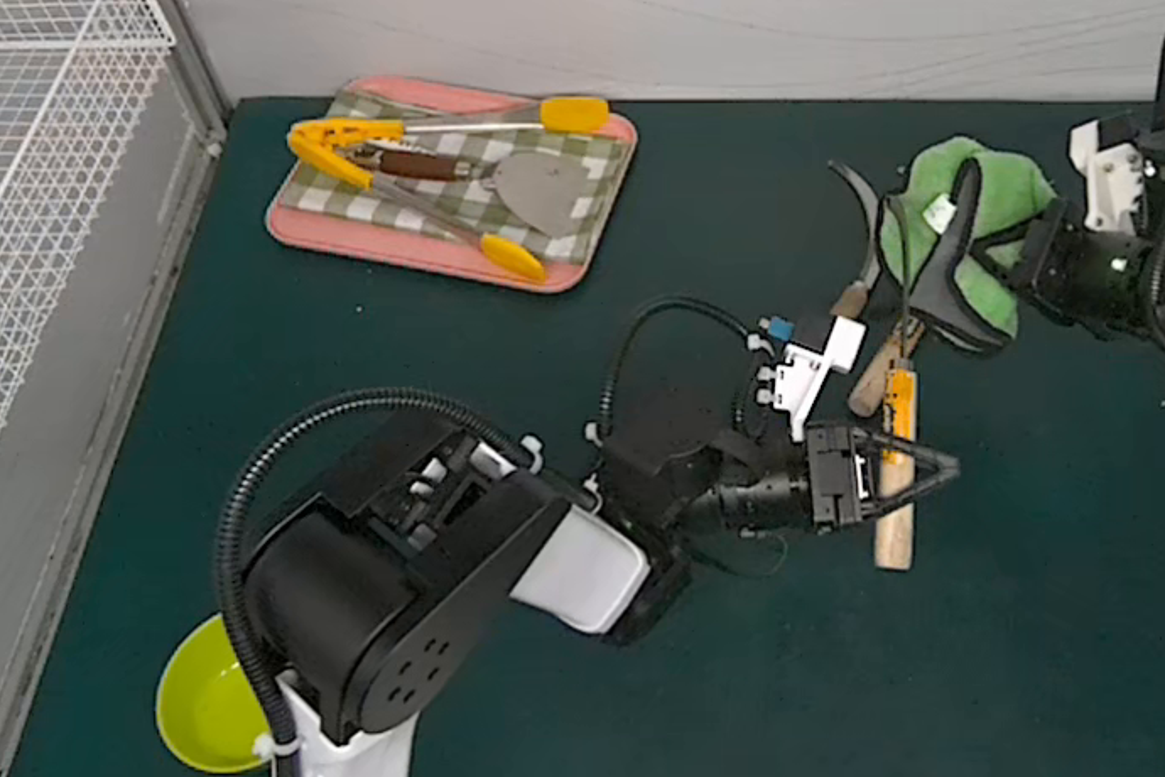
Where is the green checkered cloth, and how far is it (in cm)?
(458, 174), 115.0 cm
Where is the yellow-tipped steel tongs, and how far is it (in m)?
(330, 142), 1.162 m
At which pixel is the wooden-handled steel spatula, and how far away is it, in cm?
(536, 190), 115.0 cm
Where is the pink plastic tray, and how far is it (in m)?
(470, 252), 1.107 m
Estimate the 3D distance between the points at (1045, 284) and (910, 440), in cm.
13.4
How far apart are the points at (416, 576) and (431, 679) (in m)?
0.044
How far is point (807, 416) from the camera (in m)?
0.798
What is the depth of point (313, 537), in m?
0.526
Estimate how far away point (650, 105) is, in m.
1.197
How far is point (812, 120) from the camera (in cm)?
120.2
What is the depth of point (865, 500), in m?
0.779
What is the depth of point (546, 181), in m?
1.160
